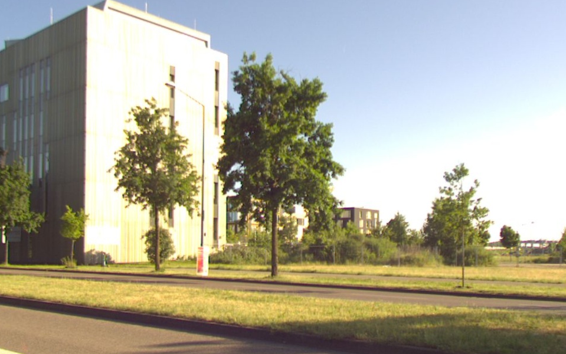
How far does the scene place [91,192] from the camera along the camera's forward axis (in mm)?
54558

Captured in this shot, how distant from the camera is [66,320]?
11510mm

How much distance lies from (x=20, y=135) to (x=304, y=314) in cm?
6101

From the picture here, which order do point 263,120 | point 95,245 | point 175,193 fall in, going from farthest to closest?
point 95,245 → point 175,193 → point 263,120

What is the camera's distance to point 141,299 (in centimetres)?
1341

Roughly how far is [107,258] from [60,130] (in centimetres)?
1325

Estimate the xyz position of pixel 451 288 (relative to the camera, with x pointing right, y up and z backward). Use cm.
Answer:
(720, -464, -2492)

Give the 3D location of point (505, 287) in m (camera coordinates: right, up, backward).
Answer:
(9.55, -4.60, -25.10)

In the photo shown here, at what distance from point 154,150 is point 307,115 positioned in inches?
399

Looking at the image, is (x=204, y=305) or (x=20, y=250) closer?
(x=204, y=305)

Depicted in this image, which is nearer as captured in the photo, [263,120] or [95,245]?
[263,120]

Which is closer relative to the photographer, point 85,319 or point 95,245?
point 85,319

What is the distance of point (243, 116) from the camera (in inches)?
1155

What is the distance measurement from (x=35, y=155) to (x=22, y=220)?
12.9 meters

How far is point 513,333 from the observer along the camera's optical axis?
7897 mm

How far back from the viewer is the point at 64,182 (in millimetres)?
56604

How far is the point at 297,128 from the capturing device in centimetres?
2730

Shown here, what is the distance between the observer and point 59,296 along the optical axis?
14.3m

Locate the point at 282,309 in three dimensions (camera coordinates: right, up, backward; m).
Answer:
(-0.01, -2.41, -10.87)

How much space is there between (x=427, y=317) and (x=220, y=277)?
26.1m

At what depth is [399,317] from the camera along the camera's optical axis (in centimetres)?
969

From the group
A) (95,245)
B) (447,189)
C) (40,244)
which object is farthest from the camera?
(40,244)

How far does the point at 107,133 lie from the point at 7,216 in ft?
41.0
